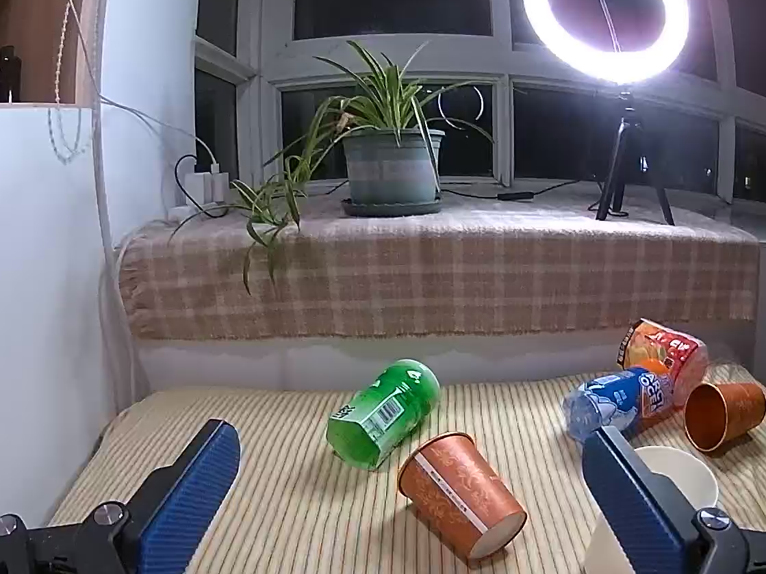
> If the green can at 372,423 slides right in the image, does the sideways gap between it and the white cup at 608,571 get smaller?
Yes.
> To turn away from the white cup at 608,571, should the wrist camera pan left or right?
Left.
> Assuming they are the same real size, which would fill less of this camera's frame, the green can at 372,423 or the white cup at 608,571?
The green can.
